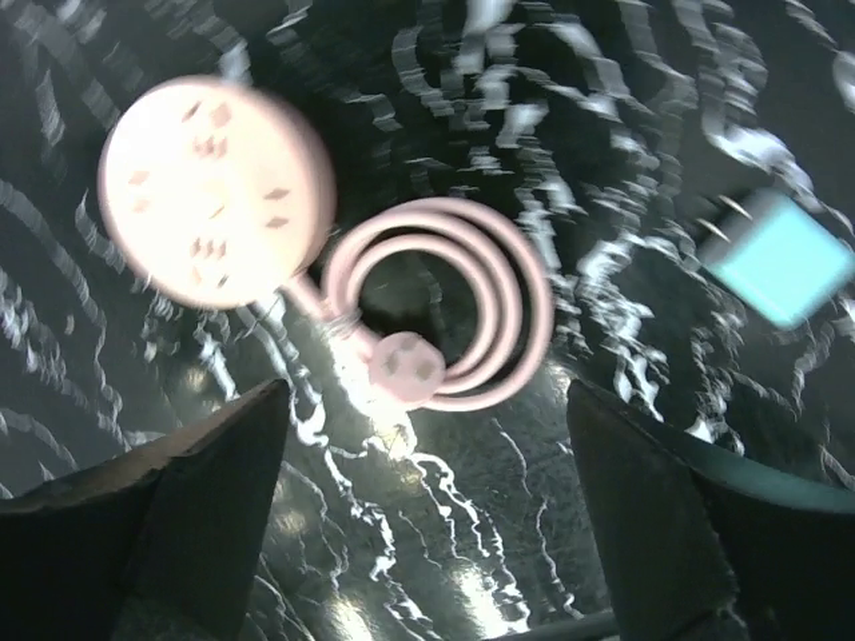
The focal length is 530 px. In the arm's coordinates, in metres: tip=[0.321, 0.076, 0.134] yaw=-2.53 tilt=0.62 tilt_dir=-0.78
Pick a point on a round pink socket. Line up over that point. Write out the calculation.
Round pink socket: pixel (215, 186)
Spot straight below the gripper: (459, 300)
Offset right in the image ≈ -0.108 m
Offset up in the image ≈ 0.058 m
Image right, in the arm's axes = (cos(yaw), sin(yaw)) = (cos(-2.53), sin(-2.53)) = (-0.819, -0.574)
Image up, in the arm's axes = (-sin(yaw), cos(yaw)) = (0.574, -0.819)
Move = offset right · image right + offset up · image up = -0.108 · (-0.819, -0.574) + 0.058 · (0.574, -0.819) = (0.122, 0.014) m
New position = tip + move = (0.321, 0.076) + (0.122, 0.014) = (0.443, 0.090) m
Length of the move = √(0.122² + 0.014²) = 0.123 m
Lined up before moving (within 0.02 m)? 0.123 ≥ 0.02, so no
